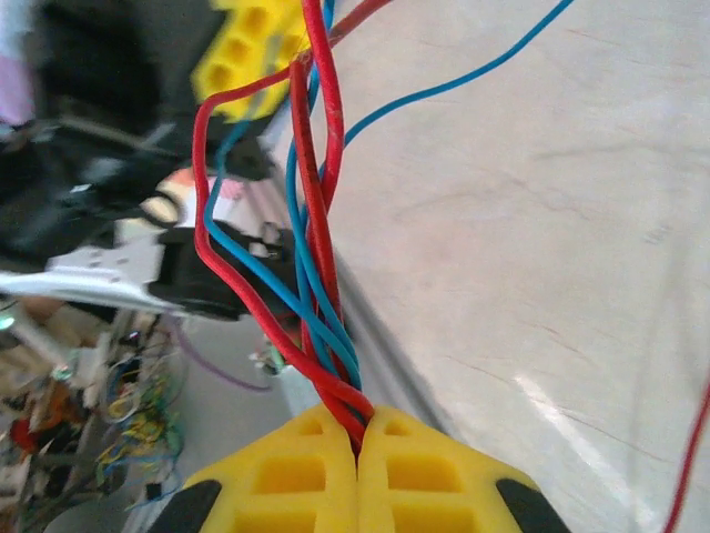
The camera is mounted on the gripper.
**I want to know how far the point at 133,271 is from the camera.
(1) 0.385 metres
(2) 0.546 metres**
1

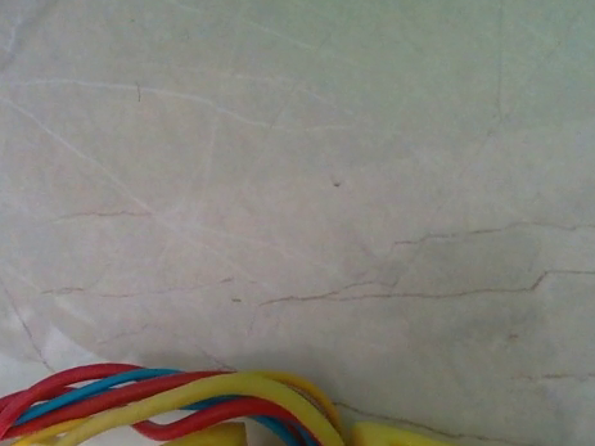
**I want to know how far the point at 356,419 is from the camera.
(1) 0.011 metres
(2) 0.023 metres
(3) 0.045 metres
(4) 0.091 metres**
4

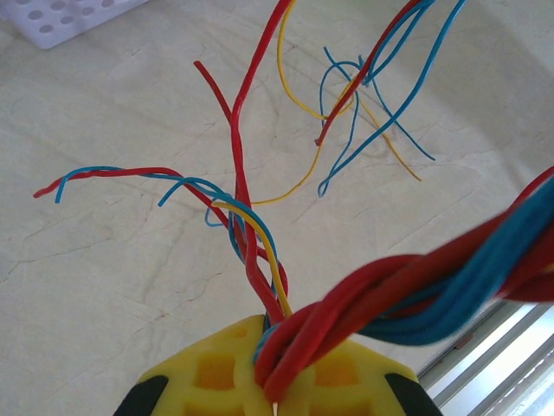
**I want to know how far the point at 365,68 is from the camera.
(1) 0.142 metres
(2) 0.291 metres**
2

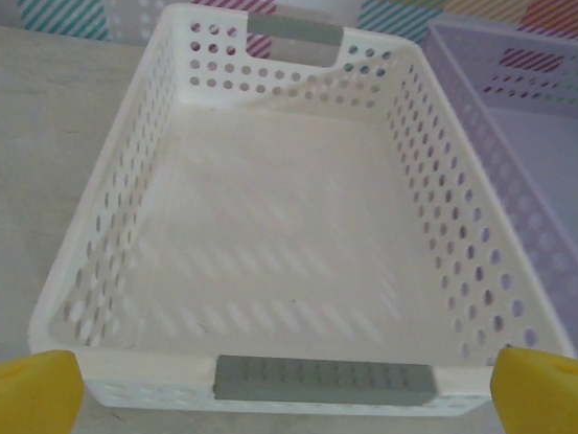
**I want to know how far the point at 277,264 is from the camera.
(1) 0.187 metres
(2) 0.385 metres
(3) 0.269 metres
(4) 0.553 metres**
3

